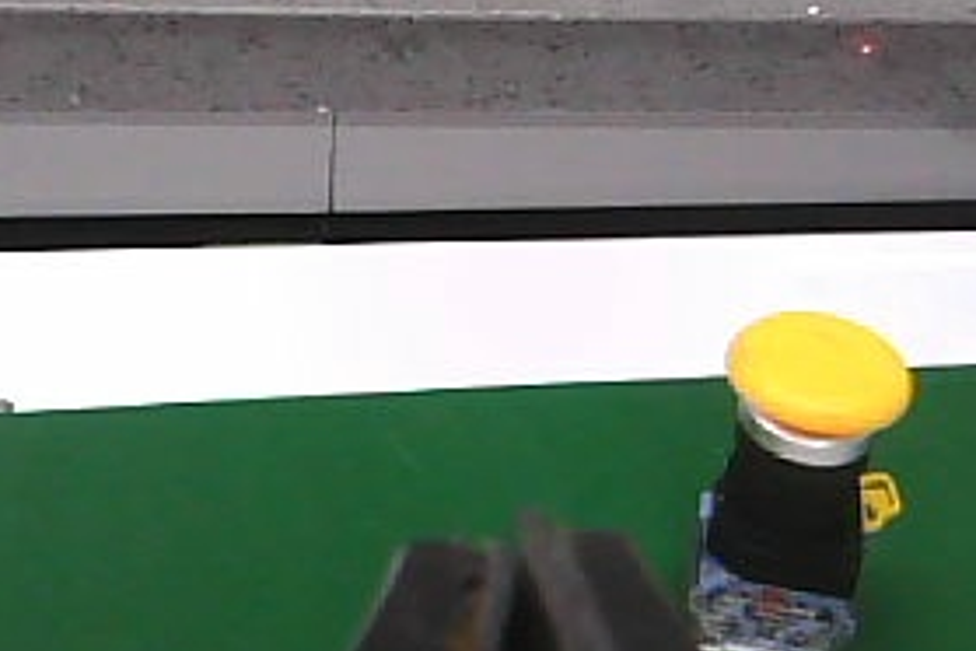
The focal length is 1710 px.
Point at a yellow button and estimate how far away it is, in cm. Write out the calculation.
Pixel: (823, 376)
Endpoints: (729, 374), (911, 374)
Size in pixels = 911 - 729 = 182 px
Real size ≈ 3.9 cm
Depth = focal length * real size / size in pixels = 1710 * 3.9 / 182 = 36.6 cm
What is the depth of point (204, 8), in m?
0.577
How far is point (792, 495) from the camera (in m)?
0.371
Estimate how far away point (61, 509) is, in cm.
40.5
